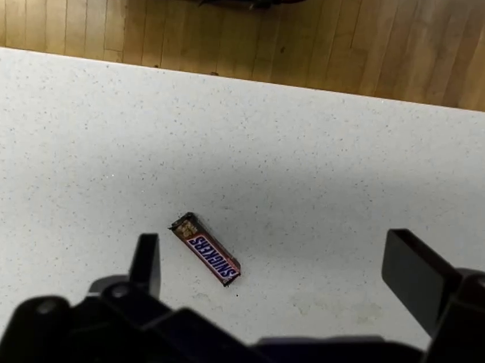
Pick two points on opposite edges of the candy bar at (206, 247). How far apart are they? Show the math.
Physical size ≈ 11.2 cm
Edges: (179, 218), (236, 278)
Size in pixels = √((236 − 179)² + (278 − 218)²) = 83 px
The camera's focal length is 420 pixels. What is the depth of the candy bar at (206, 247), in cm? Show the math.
Depth = focal length × physical size / size in pixels = 420 × 11.2 / 83 = 56.7 cm
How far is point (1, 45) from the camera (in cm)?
128.2
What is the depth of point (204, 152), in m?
0.512
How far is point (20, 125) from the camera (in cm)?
48.9
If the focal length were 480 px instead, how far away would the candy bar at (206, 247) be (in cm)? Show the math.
Depth = focal length × physical size / size in pixels = 480 × 11.2 / 83 = 64.8 cm
